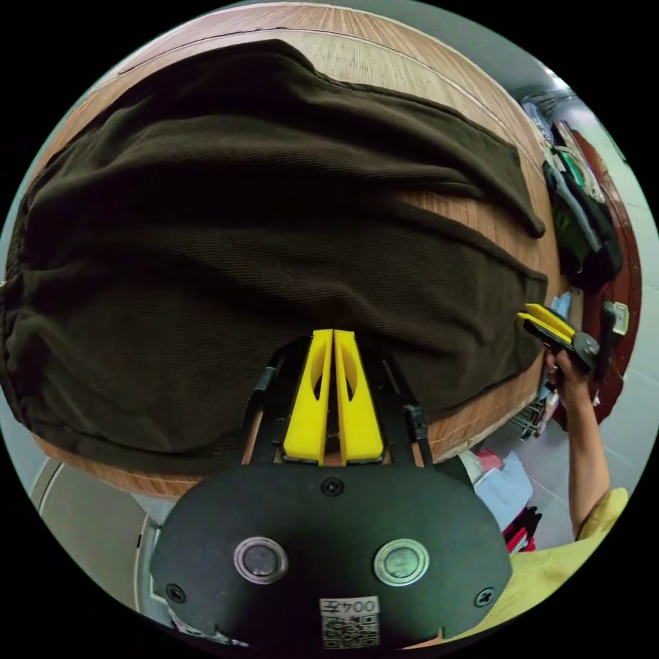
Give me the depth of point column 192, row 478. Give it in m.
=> ~0.138 meters.
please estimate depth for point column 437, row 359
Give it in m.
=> ~0.185 meters.
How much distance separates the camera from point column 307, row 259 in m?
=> ~0.132 meters.
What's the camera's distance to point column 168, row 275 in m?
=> ~0.099 meters.
